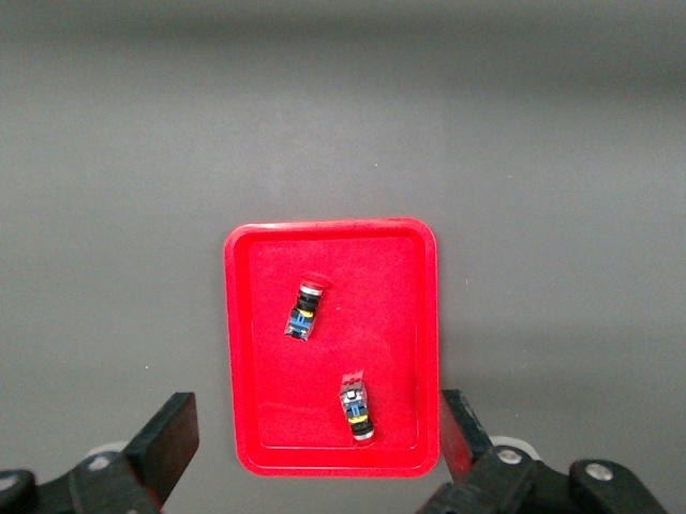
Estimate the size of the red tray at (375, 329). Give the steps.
Physical size ~ 33.1 cm
Edges: (330, 220), (333, 475)
Size in pixels = sqrt((333 - 330)**2 + (475 - 220)**2) = 255 px
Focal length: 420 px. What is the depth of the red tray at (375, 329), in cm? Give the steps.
Depth = focal length * physical size / size in pixels = 420 * 33.1 / 255 = 54.5 cm
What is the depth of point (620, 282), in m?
0.518
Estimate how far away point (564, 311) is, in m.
0.526
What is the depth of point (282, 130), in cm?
53.4
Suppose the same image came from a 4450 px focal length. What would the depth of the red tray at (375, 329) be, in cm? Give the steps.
Depth = focal length * physical size / size in pixels = 4450 * 33.1 / 255 = 577.6 cm
